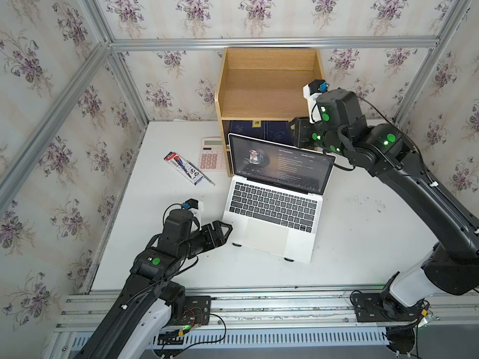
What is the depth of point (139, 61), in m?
1.049
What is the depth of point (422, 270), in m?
0.512
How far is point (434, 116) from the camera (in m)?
1.035
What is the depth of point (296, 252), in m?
0.831
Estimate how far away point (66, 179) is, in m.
0.780
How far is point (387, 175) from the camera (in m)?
0.442
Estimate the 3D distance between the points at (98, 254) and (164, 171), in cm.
35.3
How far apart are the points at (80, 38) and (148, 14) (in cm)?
22.6
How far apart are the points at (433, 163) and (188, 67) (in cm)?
105.1
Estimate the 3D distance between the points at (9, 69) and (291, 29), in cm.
80.9
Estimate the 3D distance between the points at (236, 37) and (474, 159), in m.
0.914
